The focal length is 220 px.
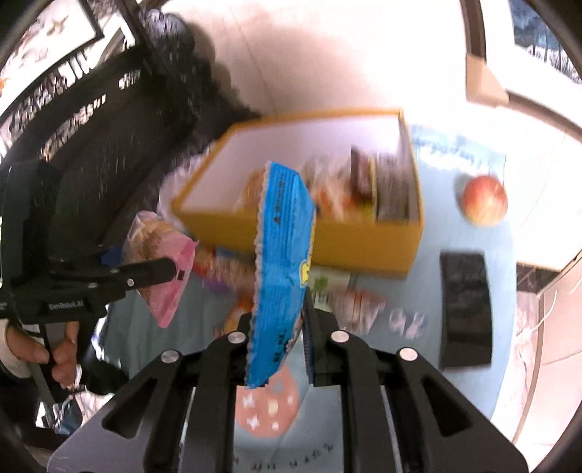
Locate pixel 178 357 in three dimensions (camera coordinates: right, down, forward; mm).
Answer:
(-38, 42, 63)

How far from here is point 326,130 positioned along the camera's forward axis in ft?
1.171

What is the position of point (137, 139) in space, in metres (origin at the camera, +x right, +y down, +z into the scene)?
(-0.364, -0.238, 0.413)

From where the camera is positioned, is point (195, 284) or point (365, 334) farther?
point (195, 284)

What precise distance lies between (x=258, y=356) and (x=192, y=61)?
23.20 inches

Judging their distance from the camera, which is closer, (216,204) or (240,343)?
(240,343)

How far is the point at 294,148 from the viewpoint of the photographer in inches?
16.50

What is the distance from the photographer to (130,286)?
0.125 m

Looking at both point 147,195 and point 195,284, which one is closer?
point 195,284

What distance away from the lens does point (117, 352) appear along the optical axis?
32.7 cm

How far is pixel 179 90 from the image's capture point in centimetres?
45.0

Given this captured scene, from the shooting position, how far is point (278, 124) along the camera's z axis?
0.380 meters

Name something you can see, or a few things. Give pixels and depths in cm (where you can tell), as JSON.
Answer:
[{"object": "apple", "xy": [485, 200]}, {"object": "blue snack packet", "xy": [280, 262]}, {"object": "black packet", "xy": [466, 309], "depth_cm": 20.5}]

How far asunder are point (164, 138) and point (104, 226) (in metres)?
0.270

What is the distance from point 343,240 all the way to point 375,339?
5.09 inches

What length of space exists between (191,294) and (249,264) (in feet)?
0.437

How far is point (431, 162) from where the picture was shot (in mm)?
357

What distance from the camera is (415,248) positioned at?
19.9 cm
